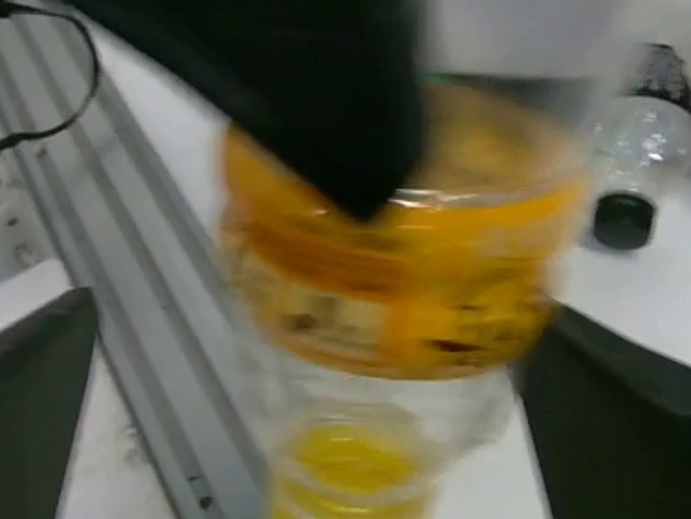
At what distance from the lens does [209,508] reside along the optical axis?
0.347m

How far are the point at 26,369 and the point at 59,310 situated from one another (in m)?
0.021

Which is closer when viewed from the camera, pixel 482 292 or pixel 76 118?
pixel 482 292

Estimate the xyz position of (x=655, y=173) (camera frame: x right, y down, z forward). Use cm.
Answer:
(16.0, -4.5, 37.7)

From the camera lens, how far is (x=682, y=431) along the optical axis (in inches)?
3.29

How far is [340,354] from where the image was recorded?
118 mm

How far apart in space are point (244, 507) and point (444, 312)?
0.265 metres

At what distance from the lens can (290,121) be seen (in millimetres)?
84

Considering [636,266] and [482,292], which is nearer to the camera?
[482,292]

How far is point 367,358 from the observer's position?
0.383ft

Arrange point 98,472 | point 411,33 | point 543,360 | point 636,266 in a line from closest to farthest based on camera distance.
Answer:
point 411,33
point 543,360
point 98,472
point 636,266

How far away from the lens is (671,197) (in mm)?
409

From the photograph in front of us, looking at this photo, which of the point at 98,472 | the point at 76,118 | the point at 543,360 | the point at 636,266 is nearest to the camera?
the point at 543,360

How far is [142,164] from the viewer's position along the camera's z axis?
0.471 m

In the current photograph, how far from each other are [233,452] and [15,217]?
220 mm

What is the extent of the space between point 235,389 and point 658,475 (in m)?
0.306

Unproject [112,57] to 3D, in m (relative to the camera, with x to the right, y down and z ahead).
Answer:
(-0.180, -0.155, 0.535)

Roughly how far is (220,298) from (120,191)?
0.373 feet

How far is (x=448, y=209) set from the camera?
0.106 meters

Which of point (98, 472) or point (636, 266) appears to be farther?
point (636, 266)

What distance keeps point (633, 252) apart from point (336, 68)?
35.0 cm

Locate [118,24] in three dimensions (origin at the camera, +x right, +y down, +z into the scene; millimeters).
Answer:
(-28, -29, 86)

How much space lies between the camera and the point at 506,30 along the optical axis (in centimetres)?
13.2
